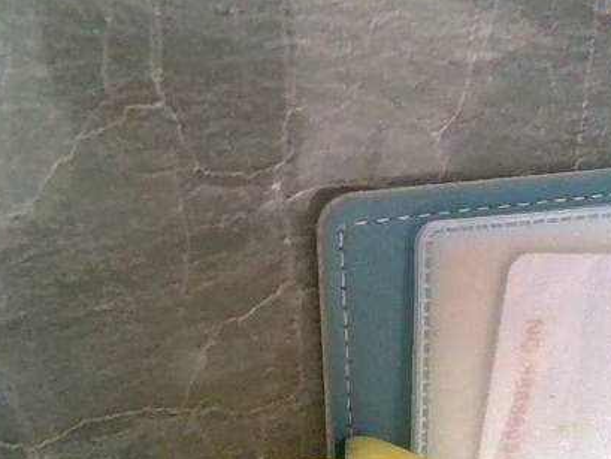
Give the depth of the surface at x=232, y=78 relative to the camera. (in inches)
about 3.0 inches
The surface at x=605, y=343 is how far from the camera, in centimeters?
about 9.0 centimeters
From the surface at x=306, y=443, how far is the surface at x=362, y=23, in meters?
about 0.062 meters
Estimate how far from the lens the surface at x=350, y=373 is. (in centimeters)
about 8.7 centimeters
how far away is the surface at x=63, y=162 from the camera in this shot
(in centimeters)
about 7.4 centimeters
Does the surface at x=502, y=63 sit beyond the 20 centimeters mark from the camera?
no
